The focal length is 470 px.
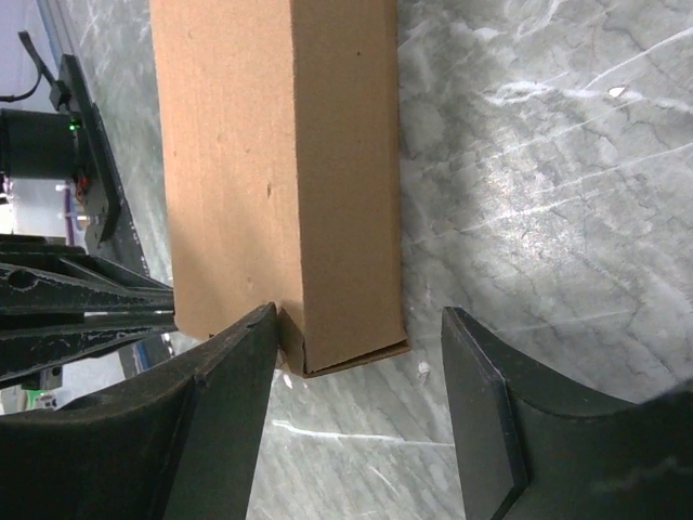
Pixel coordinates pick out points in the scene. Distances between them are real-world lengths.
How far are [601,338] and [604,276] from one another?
0.017m

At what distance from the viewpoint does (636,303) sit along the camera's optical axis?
0.116 m

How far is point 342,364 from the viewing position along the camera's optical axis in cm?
15.3

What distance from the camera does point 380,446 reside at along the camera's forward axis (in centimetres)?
19.5

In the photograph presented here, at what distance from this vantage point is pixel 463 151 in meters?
0.151

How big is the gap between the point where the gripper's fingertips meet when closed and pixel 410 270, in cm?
3.4

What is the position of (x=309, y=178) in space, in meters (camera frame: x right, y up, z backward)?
(-0.011, 0.024, -0.140)

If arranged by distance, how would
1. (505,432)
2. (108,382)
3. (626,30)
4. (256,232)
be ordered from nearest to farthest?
(505,432) < (626,30) < (256,232) < (108,382)

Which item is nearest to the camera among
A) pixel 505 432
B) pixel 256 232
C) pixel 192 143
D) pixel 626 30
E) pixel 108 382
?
pixel 505 432

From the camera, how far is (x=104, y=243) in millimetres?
456

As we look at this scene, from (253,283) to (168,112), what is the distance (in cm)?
9.0

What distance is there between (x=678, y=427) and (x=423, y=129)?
14.0cm

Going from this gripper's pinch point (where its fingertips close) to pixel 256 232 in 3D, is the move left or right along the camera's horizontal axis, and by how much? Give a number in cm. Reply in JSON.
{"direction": "left", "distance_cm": 3.4}

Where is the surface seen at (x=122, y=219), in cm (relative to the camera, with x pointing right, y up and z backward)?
(-19.5, 3.6, -42.4)

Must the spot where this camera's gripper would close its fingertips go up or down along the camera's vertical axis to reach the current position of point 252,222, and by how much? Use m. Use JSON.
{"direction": "up", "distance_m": 0.030}

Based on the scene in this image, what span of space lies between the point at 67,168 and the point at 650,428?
0.516 metres

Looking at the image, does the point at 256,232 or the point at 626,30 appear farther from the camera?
the point at 256,232

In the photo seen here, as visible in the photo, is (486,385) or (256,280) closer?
(486,385)

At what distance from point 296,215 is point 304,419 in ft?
0.443

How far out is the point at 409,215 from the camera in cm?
17.1

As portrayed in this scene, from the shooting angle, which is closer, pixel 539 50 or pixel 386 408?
pixel 539 50

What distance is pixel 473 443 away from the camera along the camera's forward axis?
0.099m

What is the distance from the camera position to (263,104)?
0.483 feet

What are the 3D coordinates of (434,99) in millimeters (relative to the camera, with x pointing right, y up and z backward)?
(30, 55, -158)

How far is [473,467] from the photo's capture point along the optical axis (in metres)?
0.100

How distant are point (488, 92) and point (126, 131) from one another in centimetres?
34.7

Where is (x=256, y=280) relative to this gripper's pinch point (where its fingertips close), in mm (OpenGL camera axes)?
(-35, 11, -8)
